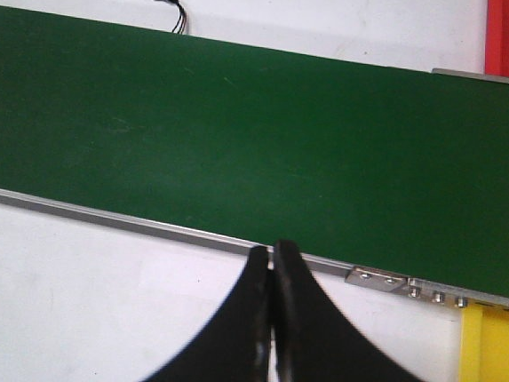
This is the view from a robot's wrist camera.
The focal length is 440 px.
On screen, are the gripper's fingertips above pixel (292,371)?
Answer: Yes.
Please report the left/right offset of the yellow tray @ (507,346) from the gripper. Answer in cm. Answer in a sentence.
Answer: The lateral shift required before the jaws line up with the yellow tray @ (507,346) is 16.6 cm to the right.
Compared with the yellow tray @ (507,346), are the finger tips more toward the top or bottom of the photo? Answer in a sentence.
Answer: The finger tips are closer to the top edge than the yellow tray @ (507,346).
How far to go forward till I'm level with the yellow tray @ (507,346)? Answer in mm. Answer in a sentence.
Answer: Projected onto the approach axis, the distance from the fingertips to the yellow tray @ (507,346) comes to 152 mm.
